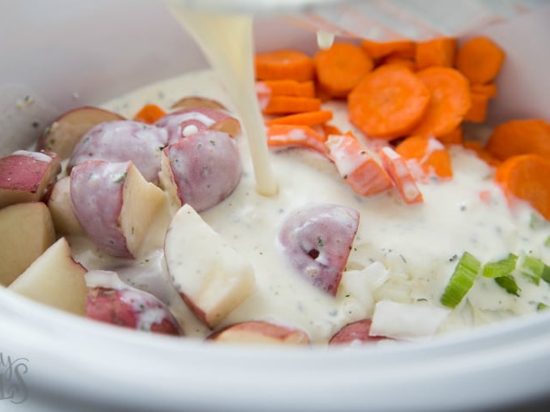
The distance of the carrot slice near (x=388, y=102) from the red potato near (x=205, y=267) is about 13.9 centimetres.
Comparing how far the red potato near (x=205, y=267) and the carrot slice near (x=388, y=102) are from the camera, the nearer is the red potato.
The carrot slice near (x=388, y=102) is roughly 3.0 centimetres across.
